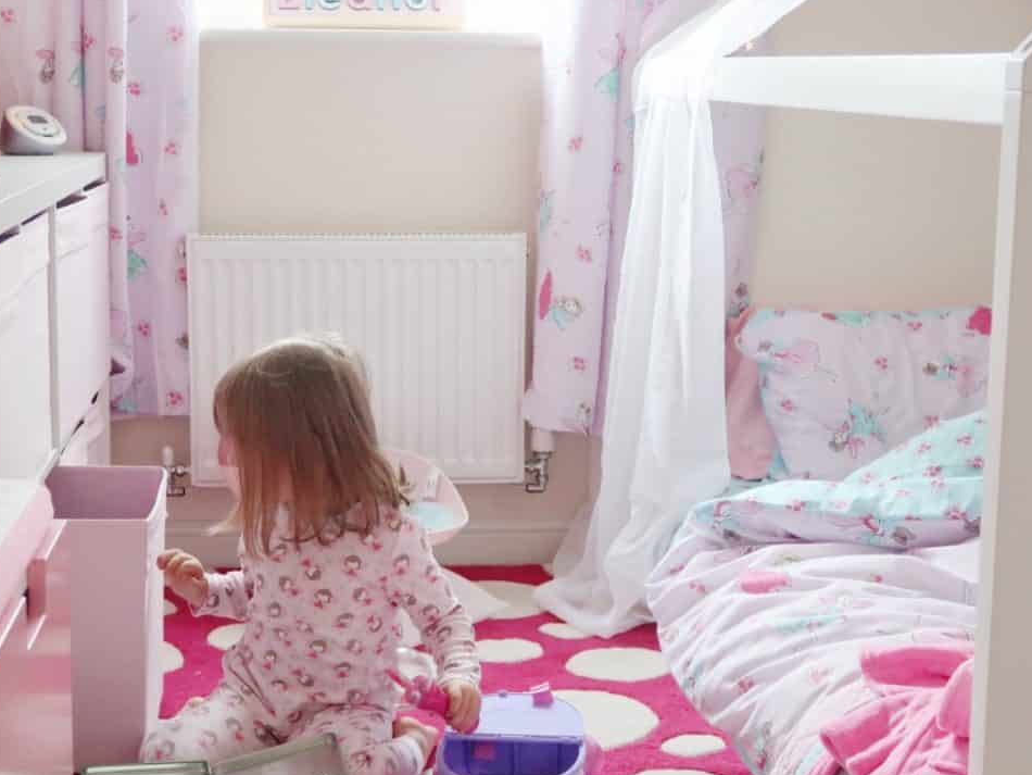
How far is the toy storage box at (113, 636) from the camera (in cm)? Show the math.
Edge pixels: (103, 465), (132, 762)
Real span: about 38.1 cm
Span in the image = sqrt((132 - 103)^2 + (762 - 465)^2) = 298 px
Focal length: about 1710 px
Depth = focal length * real span / span in the image = 1710 * 38.1 / 298 = 218.6 cm
